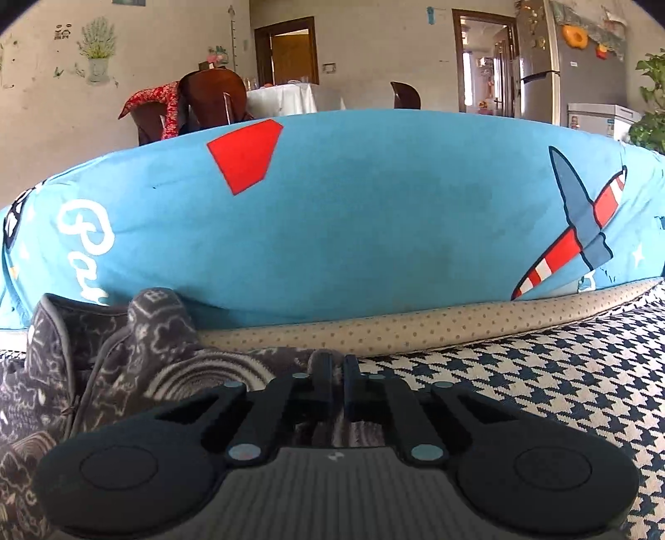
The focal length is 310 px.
Tell me the distance from the viewpoint to the point at (251, 295). Tell me briefly.
The point at (251, 295) sits 233 millimetres from the camera.
Is the jacket @ (158, 332) at less than 280 millimetres from the camera?
Yes
Need the farther of the long blue printed cushion @ (374, 229) and the white-clothed table @ (290, 97) from the camera. Answer in a sentence.
Between the long blue printed cushion @ (374, 229) and the white-clothed table @ (290, 97), the more distant from the lens is the white-clothed table.
What distance is the point at (260, 434) from the camera at? Answer in a sentence.
The distance between the lens and the point at (260, 434) is 62 millimetres.
Say whether the point at (351, 303) is located less than 100 millimetres from the camera that shot this.
No
So how far away from us is the point at (164, 101) in this picture? Answer in a sentence.
The z-distance from the camera to the point at (164, 101) is 1056 millimetres.
